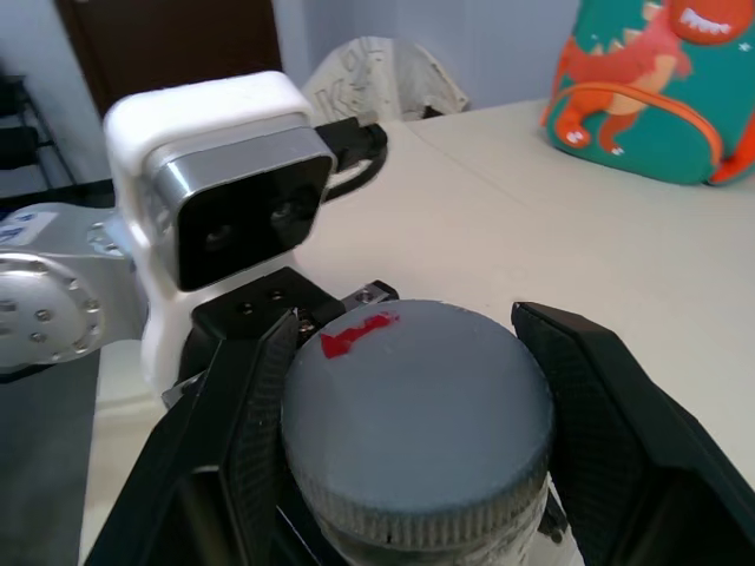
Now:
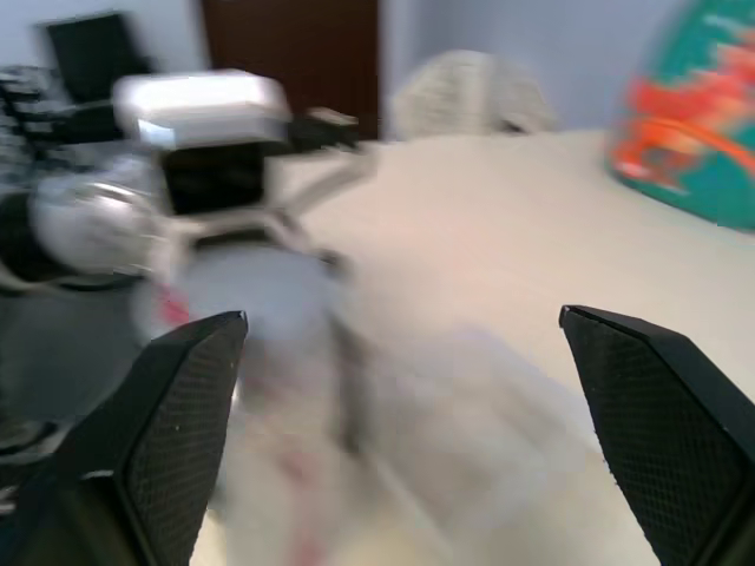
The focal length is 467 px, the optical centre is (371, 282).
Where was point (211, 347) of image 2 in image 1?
on the gripper
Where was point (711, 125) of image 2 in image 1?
[649, 85]
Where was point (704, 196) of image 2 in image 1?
[652, 155]
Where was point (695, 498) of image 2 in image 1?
on the gripper
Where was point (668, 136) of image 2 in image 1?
[606, 100]
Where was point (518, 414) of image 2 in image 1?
hidden
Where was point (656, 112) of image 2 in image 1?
[591, 77]
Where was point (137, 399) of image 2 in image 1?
on the gripper
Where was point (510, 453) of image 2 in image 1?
hidden
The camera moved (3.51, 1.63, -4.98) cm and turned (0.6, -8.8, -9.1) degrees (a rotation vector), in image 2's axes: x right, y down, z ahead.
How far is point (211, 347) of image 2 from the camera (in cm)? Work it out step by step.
Same point in image 1: it moves with the camera, so can't triangulate
Depth: about 8.2 cm
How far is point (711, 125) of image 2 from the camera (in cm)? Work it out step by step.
Same point in image 1: (649, 85)
Lens distortion: small
Without the rotation = (649, 85) rotated by (-0.6, 8.8, 9.1) degrees = (787, 125)
Parallax in x = 787 - 711 = 76 px
Pixels from centre = 787 - 371 = 416 px
Depth = (focal length * move right - pixels from centre * move ahead) / parallax = (467 * 3.51 - 416 * (-4.98)) / 76 = (1639.17 - (-2071.68)) / 76 = 3710.85 / 76 = 48.8 cm
